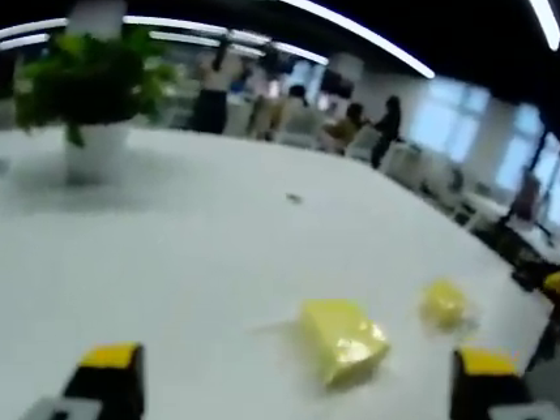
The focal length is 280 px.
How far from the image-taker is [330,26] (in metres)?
4.430

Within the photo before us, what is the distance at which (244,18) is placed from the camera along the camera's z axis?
15.307ft

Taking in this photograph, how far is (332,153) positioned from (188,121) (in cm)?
174.8

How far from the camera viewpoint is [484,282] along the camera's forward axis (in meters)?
0.521

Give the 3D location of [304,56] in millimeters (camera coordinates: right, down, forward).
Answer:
(502, -3424, 5400)

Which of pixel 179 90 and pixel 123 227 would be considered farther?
pixel 179 90

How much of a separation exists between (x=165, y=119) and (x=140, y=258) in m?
3.019

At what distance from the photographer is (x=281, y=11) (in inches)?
164.89

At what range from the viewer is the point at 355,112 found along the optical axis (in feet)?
10.509

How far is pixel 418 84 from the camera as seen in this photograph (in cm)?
458.8

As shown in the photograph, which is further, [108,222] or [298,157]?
[298,157]

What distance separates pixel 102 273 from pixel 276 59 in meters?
3.513

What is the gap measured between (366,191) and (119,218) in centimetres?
77.3

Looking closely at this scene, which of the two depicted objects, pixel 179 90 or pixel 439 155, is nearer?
pixel 179 90

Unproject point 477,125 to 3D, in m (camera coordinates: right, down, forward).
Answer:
(3.351, -1.500, 3.649)

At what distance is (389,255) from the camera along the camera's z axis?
0.526 meters

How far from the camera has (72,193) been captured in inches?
15.96

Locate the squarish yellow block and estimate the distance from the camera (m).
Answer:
(343, 339), 0.245 m
